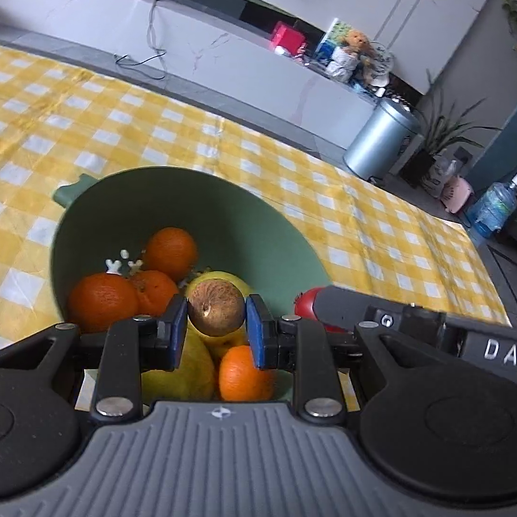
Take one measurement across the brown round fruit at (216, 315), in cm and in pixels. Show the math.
True size ≈ 2.4 cm
Opposite edges: (216, 279), (216, 336)
Apparent size = 336 - 279 = 57 px
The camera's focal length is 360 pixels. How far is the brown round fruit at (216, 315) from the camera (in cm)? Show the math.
Depth = focal length · true size / apparent size = 360 · 2.4 / 57 = 15.2 cm
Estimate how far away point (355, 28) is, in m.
1.617
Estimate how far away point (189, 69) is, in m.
1.586
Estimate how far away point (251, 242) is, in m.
0.302
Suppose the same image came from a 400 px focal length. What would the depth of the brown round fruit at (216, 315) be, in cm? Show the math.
Depth = focal length · true size / apparent size = 400 · 2.4 / 57 = 16.8 cm
